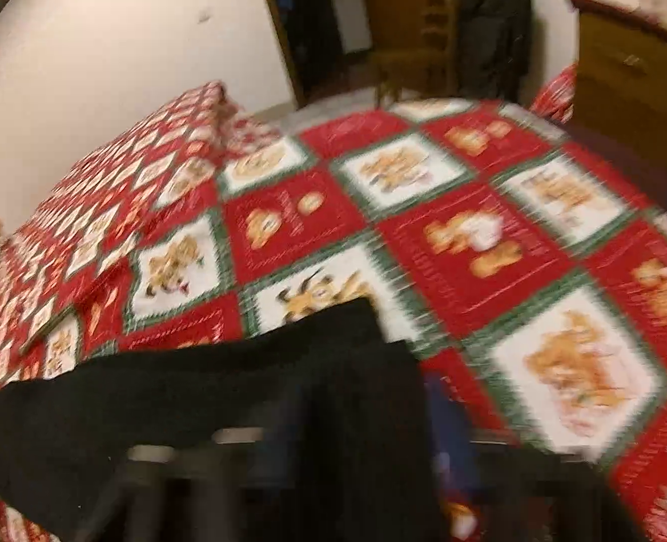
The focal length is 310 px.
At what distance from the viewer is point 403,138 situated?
0.800 feet

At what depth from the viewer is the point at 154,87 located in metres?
1.63

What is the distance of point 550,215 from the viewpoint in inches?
6.26

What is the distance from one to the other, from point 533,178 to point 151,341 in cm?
28.2

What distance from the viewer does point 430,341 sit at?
0.13 m

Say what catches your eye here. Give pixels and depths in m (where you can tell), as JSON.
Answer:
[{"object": "chair", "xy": [410, 61], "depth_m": 1.332}, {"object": "wooden dresser", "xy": [661, 86]}, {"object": "pants", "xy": [209, 403]}, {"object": "dark bag", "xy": [495, 31]}]

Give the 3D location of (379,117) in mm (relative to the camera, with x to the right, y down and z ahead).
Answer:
(43, -154, 279)

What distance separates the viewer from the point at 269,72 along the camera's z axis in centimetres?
195.0

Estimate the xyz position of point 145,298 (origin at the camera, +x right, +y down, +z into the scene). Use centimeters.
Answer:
(-13.6, 1.7, 19.3)

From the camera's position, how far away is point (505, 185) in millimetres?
184

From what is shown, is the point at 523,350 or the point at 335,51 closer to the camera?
the point at 523,350

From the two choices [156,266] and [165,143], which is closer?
[156,266]

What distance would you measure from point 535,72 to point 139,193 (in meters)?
1.61

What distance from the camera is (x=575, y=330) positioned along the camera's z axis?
114 millimetres

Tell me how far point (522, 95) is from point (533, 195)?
4.949 feet

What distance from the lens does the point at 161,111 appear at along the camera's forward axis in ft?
2.78

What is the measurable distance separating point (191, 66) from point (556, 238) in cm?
238.7

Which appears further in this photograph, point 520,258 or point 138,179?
point 138,179
